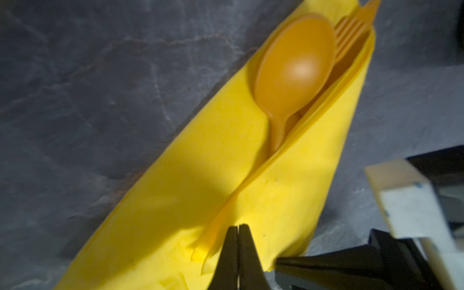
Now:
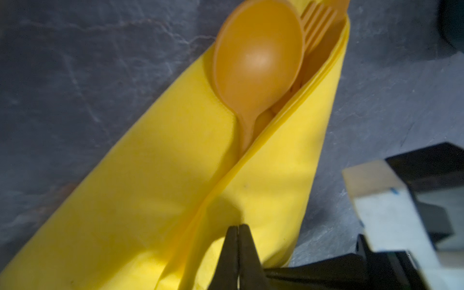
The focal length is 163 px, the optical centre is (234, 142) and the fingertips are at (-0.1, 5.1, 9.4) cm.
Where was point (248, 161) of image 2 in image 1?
[278, 159]
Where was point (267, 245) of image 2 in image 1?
[288, 234]
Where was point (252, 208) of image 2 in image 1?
[278, 200]
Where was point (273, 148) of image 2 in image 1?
[302, 146]
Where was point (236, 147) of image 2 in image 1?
[267, 146]
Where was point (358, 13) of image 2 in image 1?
[386, 25]
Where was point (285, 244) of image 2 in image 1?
[303, 234]
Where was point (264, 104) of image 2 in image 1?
[293, 107]
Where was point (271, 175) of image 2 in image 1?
[297, 172]
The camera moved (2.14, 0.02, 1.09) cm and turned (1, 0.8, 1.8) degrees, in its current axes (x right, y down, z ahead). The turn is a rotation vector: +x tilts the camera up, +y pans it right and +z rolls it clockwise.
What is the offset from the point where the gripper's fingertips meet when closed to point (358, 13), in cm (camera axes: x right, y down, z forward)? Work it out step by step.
Match in image 1: (386, 25)
Lens distortion: small
With the camera's turn undone = (386, 25) rotated by (-1, -0.8, -1.8) degrees = (376, 26)
Parallax in x = 376 - 358 = 18 px
Pixels from centre = 376 - 234 = 142 px
Depth = (focal length * move right - pixels from centre * move ahead) / parallax = (163 * 2.14 - 142 * 1.09) / 18 = (348.82 - 154.78) / 18 = 194.04 / 18 = 10.8 cm
Right of the camera ≈ 8.2 cm
Down from the camera ≈ -8.0 cm
Offset = (right, down, depth) - fingertips = (8.2, -8.0, 10.8) - (-0.1, 5.1, 9.4) = (8.3, -13.1, 1.4) cm
Between the fingers? no
